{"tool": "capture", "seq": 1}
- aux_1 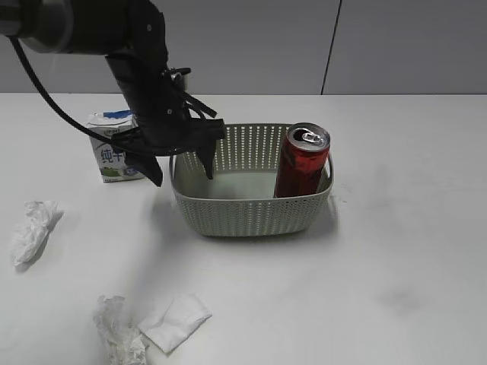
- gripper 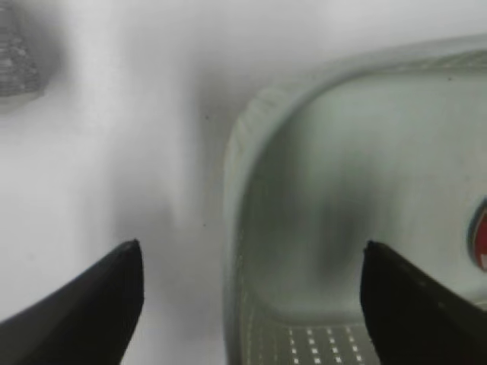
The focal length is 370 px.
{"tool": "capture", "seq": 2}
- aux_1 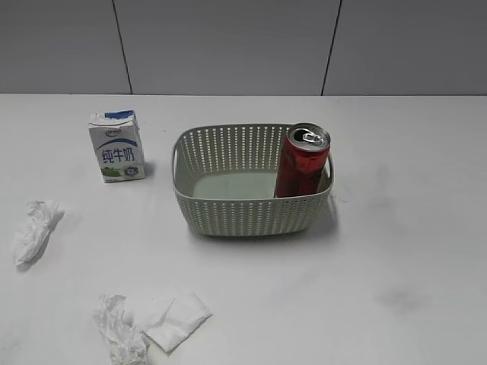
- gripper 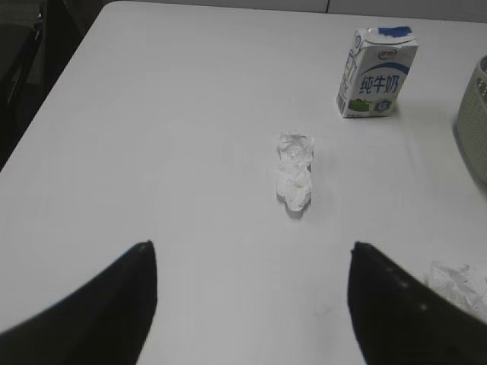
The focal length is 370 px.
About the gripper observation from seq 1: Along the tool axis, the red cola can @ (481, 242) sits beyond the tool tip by 7 cm.
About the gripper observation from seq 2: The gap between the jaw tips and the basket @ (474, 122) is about 40 cm.
